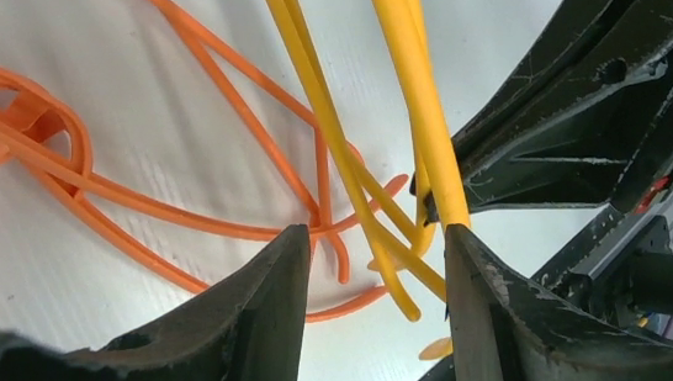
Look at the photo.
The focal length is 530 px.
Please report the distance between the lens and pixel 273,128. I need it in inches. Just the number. 12.0
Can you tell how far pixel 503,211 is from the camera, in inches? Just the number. 17.0
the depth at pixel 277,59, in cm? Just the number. 30.7
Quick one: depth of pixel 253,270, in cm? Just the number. 10.9
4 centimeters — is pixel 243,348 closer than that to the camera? no
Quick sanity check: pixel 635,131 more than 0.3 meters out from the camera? no
